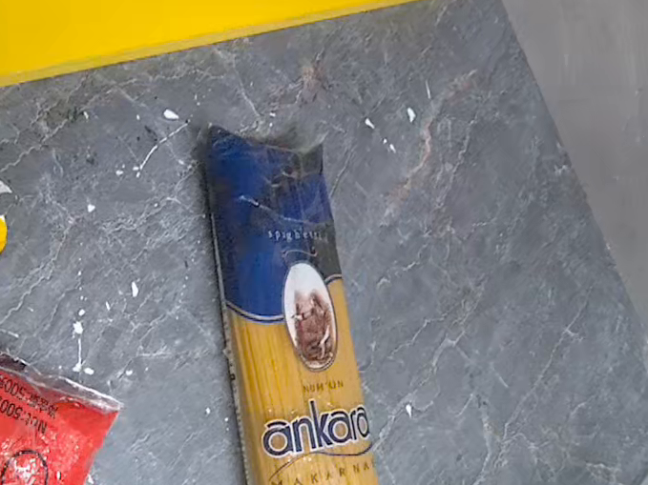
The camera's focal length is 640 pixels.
- Of the spot at (17, 252) and the spot at (266, 183), is the latter farther from the camera?
- Yep.
- I'd like to know the distance between the spot at (407, 110) and the spot at (63, 390). (in mm)
- I get 331 mm.
- Would the spot at (558, 55) be more than 1000 mm from the camera in this shot?
- Nope.
